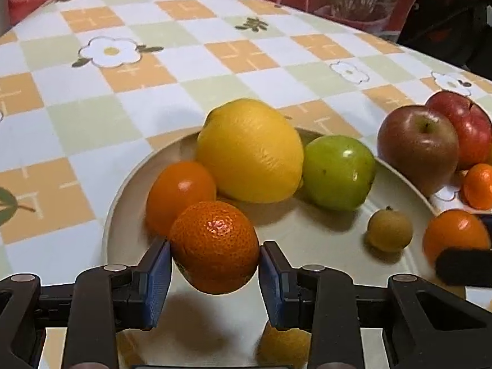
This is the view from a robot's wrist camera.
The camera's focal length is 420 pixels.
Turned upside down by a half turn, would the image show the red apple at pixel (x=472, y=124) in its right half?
No
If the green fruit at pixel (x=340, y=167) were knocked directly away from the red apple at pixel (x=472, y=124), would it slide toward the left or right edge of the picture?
Left
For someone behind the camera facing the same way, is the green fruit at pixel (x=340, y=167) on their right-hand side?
Yes
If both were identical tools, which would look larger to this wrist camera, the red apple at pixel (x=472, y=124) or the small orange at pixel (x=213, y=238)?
The small orange
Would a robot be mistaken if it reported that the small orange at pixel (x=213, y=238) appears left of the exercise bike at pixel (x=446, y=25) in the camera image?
No
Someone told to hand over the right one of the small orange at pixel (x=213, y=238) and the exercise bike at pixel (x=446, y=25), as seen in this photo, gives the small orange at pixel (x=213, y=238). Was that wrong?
Yes
